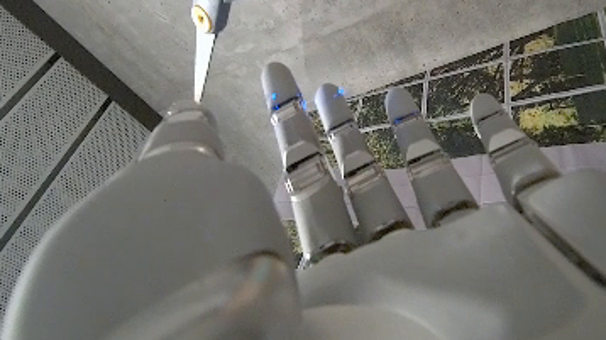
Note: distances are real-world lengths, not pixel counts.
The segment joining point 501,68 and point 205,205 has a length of 0.94 metres.
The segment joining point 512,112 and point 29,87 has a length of 1.38 metres.
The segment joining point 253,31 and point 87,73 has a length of 0.65 metres.
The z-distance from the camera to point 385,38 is 1.01 metres.
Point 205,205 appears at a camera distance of 0.06 metres.
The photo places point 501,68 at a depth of 0.83 metres.
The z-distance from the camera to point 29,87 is 1.25 metres.
